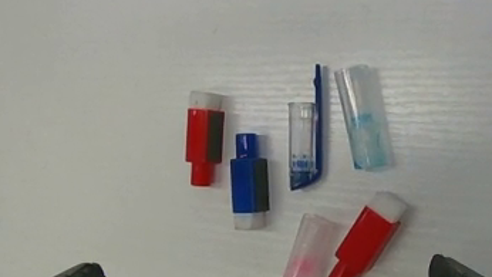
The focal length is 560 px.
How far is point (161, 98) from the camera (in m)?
0.26
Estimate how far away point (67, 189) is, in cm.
29.4
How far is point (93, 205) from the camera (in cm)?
28.6
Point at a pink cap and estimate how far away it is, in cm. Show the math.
Pixel: (307, 263)
Endpoints: (289, 258), (325, 269)
Size in the image = sqrt((325 - 289)^2 + (269 - 258)^2) = 38 px
Real size: about 1.5 cm
Distance from the camera = focal length * real size / size in the image = 560 * 1.5 / 38 = 22.1 cm
